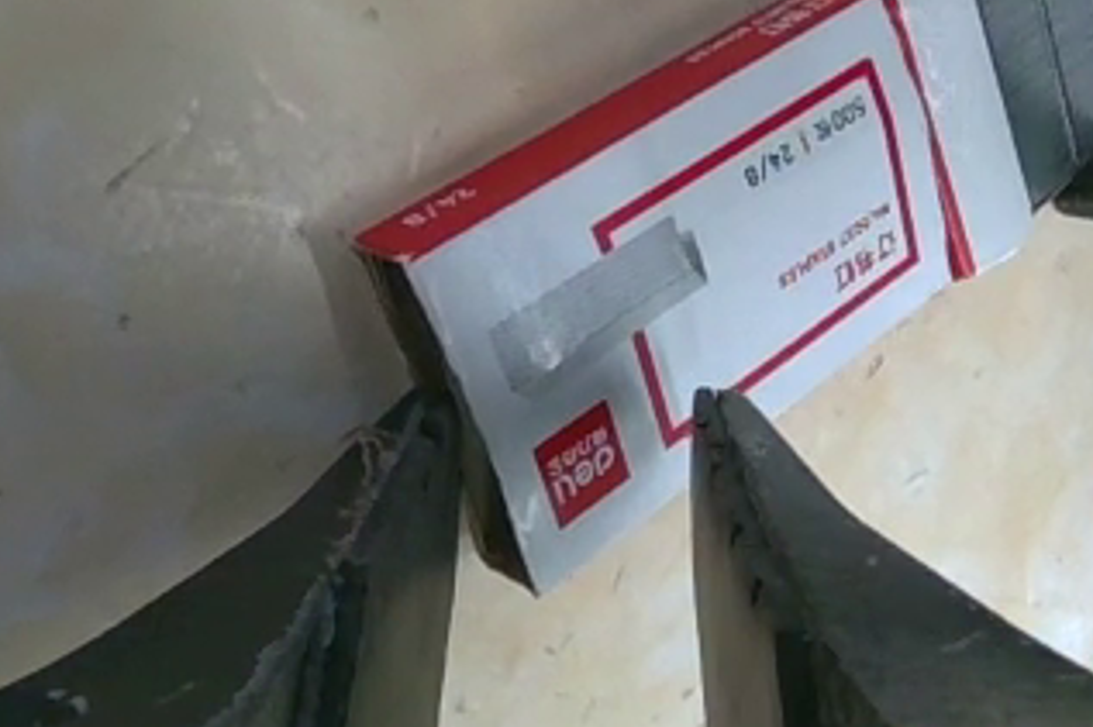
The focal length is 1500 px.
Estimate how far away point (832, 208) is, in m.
0.166
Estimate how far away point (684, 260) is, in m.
0.155
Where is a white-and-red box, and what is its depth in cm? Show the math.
Position in the image: (705, 236)
Edges: (624, 89), (797, 399)
Apparent span = √((797 - 624)² + (399 - 89)²) = 355 px
Real span ≈ 4.0 cm
Depth = focal length × real span / apparent span = 1500 × 4.0 / 355 = 16.9 cm
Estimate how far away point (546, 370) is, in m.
0.147
